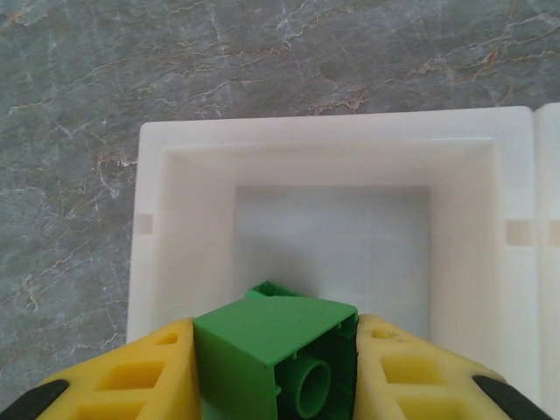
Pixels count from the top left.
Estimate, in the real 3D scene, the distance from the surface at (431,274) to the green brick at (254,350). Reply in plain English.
Just about 4.9 inches.

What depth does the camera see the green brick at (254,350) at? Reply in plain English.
I'd say 2.7 inches.

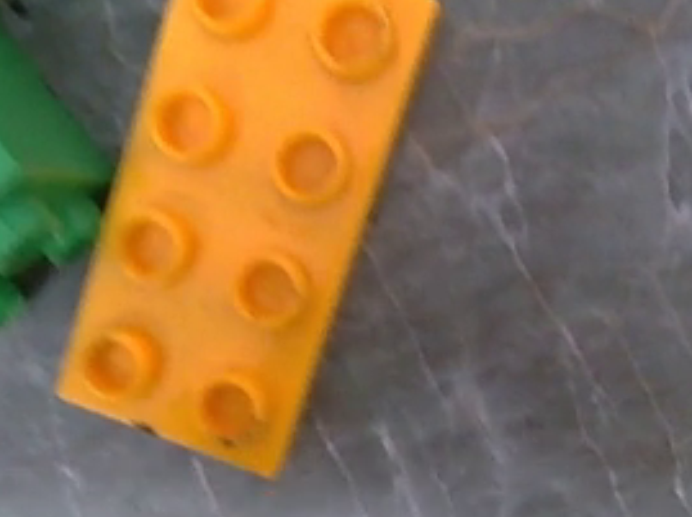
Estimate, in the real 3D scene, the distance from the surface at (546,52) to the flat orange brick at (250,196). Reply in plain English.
Just about 1.6 inches.

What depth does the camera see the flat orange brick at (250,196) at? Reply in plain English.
I'd say 5.0 inches.

